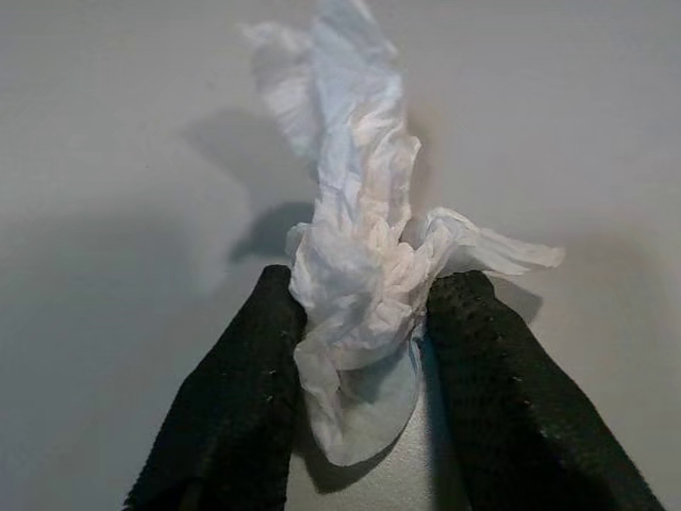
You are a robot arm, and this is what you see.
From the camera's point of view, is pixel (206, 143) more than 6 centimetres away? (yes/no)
Yes
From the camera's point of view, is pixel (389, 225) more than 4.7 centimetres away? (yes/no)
Yes
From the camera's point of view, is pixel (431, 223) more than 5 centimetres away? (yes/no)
Yes
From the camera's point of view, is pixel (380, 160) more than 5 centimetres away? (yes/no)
Yes
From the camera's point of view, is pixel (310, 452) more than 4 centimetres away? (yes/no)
Yes
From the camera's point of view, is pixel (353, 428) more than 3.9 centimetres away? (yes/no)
Yes
